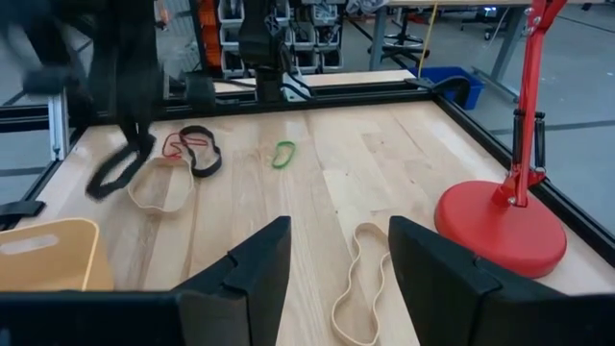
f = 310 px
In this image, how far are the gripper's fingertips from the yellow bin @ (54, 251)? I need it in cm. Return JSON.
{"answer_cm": 34}
